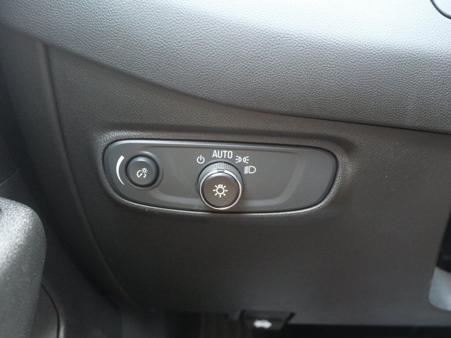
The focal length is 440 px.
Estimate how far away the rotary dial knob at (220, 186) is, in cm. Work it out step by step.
Opposite edges: (220, 161), (221, 210)
True size ~ 3.5 cm
Size in pixels = sqrt((221 - 220)**2 + (210 - 161)**2) = 49 px
Distance = focal length * true size / size in pixels = 440 * 3.5 / 49 = 31.4 cm
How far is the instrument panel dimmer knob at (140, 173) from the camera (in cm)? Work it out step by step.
Opposite edges: (126, 171), (158, 171)
True size ~ 2.4 cm
Size in pixels = 158 - 126 = 32 px
Distance = focal length * true size / size in pixels = 440 * 2.4 / 32 = 33.0 cm
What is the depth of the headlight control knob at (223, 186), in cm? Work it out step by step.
Opposite edges: (220, 162), (220, 210)
True size ~ 3.5 cm
Size in pixels = 210 - 162 = 48 px
Distance = focal length * true size / size in pixels = 440 * 3.5 / 48 = 32.1 cm
